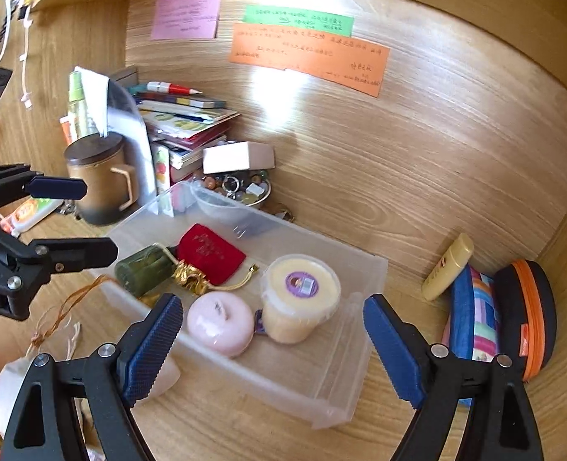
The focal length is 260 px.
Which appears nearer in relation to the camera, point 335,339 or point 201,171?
point 335,339

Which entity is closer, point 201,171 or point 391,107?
point 391,107

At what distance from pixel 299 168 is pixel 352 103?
0.120 meters

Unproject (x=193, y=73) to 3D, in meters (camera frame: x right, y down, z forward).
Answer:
(-0.141, -0.251, 0.336)

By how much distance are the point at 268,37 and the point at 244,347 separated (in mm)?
359

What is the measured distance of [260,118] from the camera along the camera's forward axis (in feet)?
1.115

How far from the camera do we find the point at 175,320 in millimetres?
98

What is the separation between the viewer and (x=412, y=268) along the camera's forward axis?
357 mm

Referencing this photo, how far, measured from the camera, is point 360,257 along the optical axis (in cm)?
25.4

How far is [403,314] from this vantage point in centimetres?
29.5

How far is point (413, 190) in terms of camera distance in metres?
0.302

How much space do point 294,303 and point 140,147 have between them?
0.274 metres

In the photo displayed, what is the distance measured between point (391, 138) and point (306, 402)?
28.9 centimetres

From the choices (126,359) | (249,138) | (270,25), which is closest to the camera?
(126,359)

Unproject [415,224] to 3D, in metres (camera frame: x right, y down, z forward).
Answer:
(0.183, -0.008, 0.323)

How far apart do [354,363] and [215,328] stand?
4.69 inches

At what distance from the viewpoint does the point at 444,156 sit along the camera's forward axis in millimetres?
259

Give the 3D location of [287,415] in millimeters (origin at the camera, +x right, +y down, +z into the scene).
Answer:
(6, 166, 188)

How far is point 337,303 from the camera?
0.675 feet

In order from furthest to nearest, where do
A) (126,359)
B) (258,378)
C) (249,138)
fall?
(249,138)
(258,378)
(126,359)

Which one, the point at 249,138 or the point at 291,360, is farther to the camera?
the point at 249,138

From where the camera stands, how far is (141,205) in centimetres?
35.9

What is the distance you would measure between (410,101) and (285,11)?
188mm
